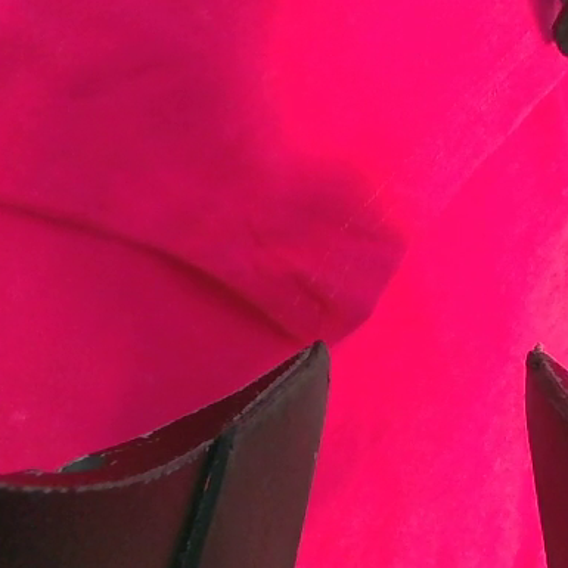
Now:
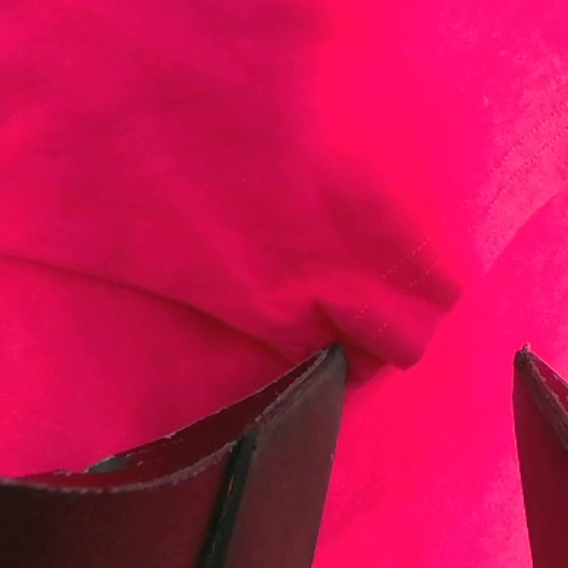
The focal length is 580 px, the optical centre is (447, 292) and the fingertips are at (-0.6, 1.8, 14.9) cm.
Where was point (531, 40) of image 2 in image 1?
[458, 1]
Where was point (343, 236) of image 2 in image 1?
[301, 191]
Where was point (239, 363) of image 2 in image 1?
[218, 310]
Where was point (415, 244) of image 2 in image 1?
[367, 195]
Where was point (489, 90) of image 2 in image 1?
[424, 48]
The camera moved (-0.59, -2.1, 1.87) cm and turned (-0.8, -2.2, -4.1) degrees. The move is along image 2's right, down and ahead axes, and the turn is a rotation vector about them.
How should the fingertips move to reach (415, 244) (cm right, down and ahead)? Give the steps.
Same point in image 1: (367, 195)
Lens distortion: small
Corrected for the turn = (367, 195) rotated by (0.8, 2.2, 4.1) degrees = (397, 182)
Parallax in y = 182 − 244 = -62 px
Pixels from centre = 182 − 292 = -110 px
Depth = (focal length × move down − pixels from centre × move ahead) / parallax = (580 × (-2.1) − (-110) × 1.87) / (-62) = (-1218 − (-205.7)) / (-62) = -1012.3 / (-62) = 16.3 cm
Right of the camera = (x − centre x) × depth / focal length = (415 − 447) × 16.3 / 580 = -0.9 cm
Down from the camera = (y − centre y) × depth / focal length = (244 − 292) × 16.3 / 580 = -1.3 cm
From the fingertips = (right, down, depth) − fingertips = (-0.9, -1.3, 16.3) − (-0.6, 1.8, 14.9) = (-0.3, -3.1, 1.4) cm
If I closed now, would that point be between the fingertips? no
